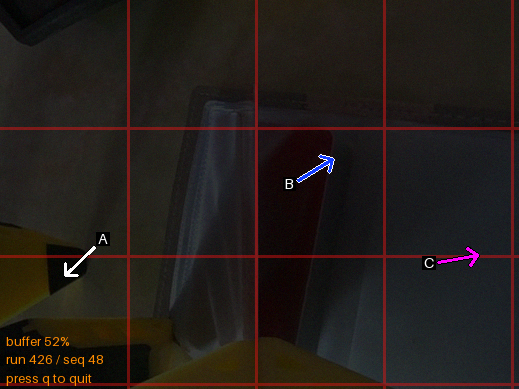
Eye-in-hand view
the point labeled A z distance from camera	23.1 centimetres.
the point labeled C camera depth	10.6 centimetres.
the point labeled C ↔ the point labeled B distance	4.7 centimetres.
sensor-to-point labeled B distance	13.3 centimetres.
